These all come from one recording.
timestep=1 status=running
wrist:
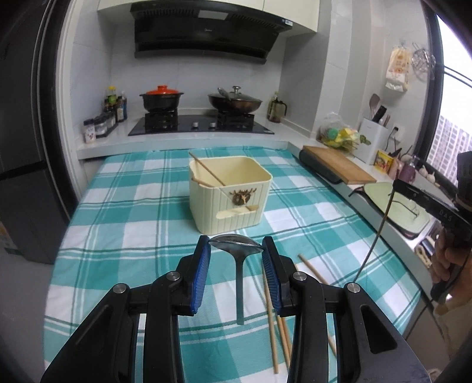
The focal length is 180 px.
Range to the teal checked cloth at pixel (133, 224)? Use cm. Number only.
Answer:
37.3
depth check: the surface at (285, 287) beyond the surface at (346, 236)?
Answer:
nope
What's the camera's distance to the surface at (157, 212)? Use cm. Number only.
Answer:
41.9
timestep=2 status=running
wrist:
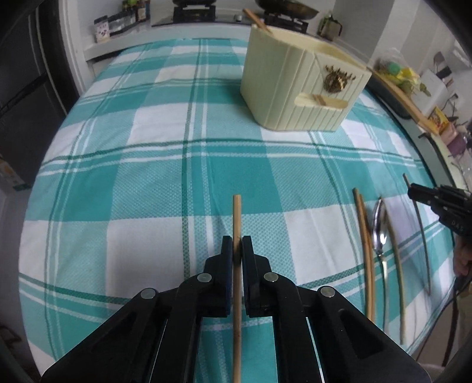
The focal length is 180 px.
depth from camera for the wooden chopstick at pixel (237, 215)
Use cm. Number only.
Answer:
13.5
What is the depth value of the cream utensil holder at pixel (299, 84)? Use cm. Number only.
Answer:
17.2
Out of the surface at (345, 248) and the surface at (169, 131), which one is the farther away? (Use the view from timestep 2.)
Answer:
surface at (169, 131)
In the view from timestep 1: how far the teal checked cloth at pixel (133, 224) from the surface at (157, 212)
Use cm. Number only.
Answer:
7.0
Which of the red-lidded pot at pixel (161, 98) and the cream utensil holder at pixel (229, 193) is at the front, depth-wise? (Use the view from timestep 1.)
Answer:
cream utensil holder
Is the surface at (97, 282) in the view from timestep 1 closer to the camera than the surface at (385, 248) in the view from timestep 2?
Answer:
nope
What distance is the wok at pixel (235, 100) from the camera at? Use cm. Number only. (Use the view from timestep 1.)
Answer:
85.3
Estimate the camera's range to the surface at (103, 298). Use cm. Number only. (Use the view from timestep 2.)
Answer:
11.0
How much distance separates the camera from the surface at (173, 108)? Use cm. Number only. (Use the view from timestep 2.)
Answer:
23.5
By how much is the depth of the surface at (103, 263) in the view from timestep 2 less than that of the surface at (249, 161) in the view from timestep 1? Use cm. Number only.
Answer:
32.8
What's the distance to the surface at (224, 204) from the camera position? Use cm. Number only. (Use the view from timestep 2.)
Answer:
17.4
